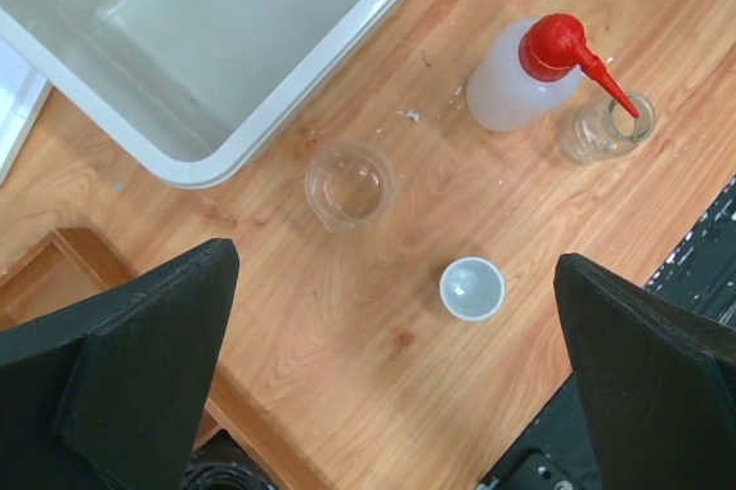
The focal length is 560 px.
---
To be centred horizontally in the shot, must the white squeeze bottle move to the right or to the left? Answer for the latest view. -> left
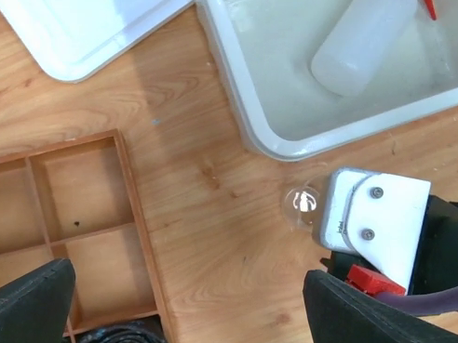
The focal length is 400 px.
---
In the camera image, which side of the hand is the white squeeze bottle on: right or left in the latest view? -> right
